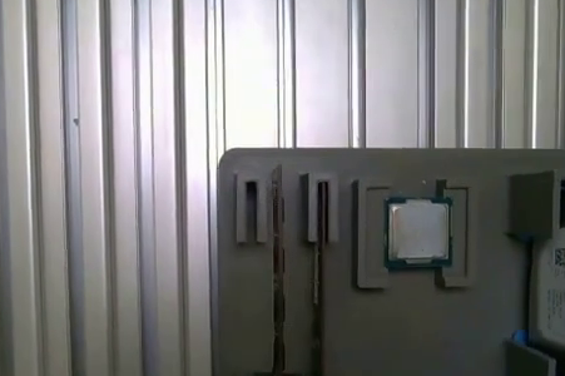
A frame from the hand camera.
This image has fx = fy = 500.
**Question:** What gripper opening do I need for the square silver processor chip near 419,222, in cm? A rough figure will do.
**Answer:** The square silver processor chip near 419,222: about 3 centimetres.

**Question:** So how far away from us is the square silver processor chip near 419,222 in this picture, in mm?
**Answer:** 258 millimetres or so.

